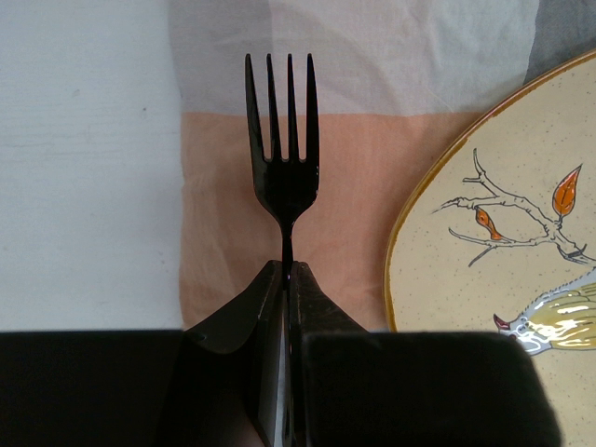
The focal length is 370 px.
**Could you figure out which of the point at (49, 193) and the point at (408, 162) is farther away?**
The point at (49, 193).

**Range to the point at (103, 148)? Round it.**
19 centimeters.

**The point at (123, 165) is how far from the camera? Round it.**
19 centimeters.

**Along the viewing direction, how far away is the point at (476, 347)? Round it.**
3 centimeters.

**Estimate the distance from the camera to the point at (447, 217). Round it.**
16 centimeters.

